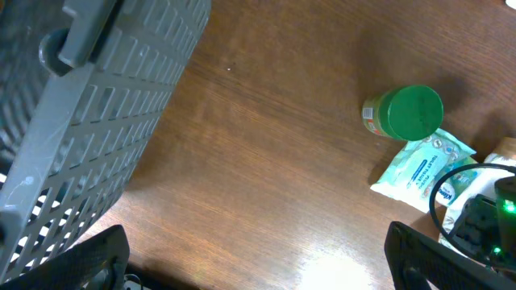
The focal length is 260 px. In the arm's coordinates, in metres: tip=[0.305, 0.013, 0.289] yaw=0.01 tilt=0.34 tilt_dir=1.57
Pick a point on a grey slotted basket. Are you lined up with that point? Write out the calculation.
Grey slotted basket: at (102, 103)
Going straight down, the gripper lands at: (258, 145)
Error right in the image ≈ -0.108 m
Error up in the image ≈ 0.052 m
Image right, in the arm's axes = (cos(yaw), sin(yaw)) = (cos(0.01), sin(0.01)) = (1.000, 0.010)
Image up, in the arm's axes = (-sin(yaw), cos(yaw)) = (-0.010, 1.000)
Move = error right × image right + error up × image up = -0.108 × (1.000, 0.010) + 0.052 × (-0.010, 1.000) = (-0.109, 0.051) m
Goal = tip + move = (0.305, 0.013) + (-0.109, 0.051) = (0.196, 0.064) m
Distance to move = √((-0.109)² + 0.051²) = 0.120 m
Lined up (within 0.02 m)? 0.120 ≥ 0.02, so no
